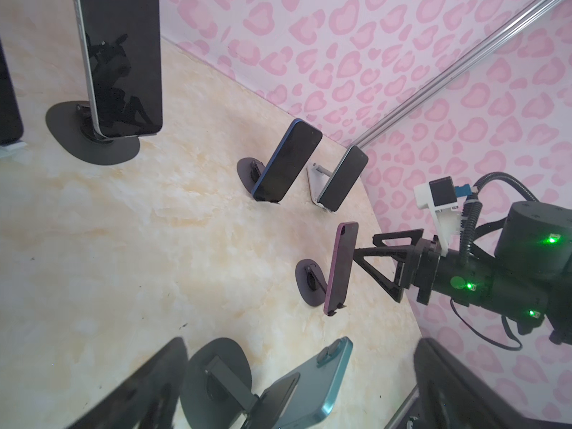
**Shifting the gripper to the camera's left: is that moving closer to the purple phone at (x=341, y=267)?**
no

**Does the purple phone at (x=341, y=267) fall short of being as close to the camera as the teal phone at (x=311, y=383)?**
yes

